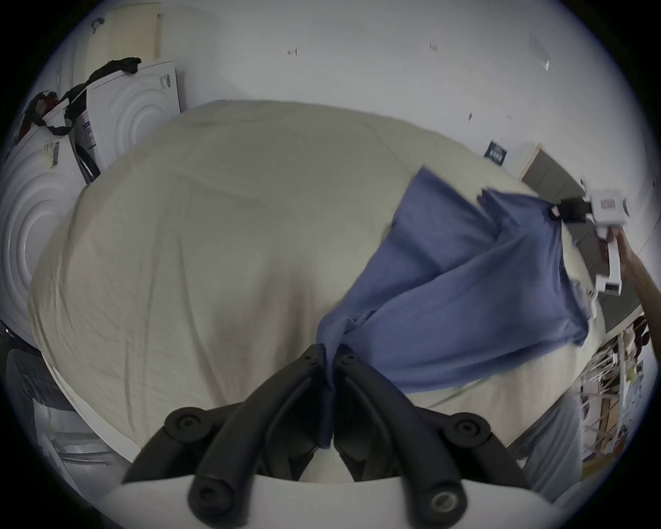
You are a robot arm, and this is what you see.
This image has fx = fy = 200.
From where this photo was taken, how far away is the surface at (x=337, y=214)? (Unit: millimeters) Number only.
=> 232
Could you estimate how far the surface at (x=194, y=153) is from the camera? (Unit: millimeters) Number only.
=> 287
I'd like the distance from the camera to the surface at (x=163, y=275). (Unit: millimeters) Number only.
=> 153
